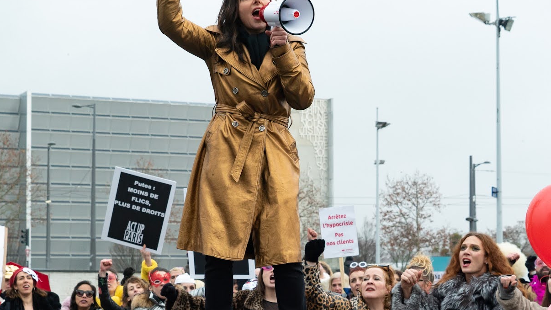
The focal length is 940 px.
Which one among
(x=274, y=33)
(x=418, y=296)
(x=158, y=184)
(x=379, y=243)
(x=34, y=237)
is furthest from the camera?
(x=34, y=237)

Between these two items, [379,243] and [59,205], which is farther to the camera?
[59,205]

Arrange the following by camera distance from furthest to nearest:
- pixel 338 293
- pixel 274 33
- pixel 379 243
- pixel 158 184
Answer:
pixel 379 243
pixel 338 293
pixel 158 184
pixel 274 33

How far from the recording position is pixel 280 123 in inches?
187

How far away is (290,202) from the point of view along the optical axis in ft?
15.0

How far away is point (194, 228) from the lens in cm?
467

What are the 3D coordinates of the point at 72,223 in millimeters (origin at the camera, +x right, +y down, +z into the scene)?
(-16198, 5441, 73875)

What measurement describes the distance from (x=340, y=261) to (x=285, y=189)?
6.78m

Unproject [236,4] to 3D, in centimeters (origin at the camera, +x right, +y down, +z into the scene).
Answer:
(-20, -76, 476)

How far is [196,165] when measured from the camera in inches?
187

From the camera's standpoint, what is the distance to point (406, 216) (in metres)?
49.0

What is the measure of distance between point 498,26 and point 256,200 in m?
25.1

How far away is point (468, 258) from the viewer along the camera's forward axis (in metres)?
6.28

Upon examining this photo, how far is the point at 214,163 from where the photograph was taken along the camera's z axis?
4.52 m

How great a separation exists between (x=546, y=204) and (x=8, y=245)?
67.0m

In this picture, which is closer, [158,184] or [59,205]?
[158,184]

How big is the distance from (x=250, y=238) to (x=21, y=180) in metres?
53.7

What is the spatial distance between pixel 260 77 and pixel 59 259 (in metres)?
71.4

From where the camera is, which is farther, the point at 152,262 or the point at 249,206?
the point at 152,262

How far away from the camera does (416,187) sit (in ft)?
162

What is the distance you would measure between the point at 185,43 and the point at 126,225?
4329 mm

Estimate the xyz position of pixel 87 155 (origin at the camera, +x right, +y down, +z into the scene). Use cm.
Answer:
(-1516, 4, 7473)

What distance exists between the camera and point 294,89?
178 inches
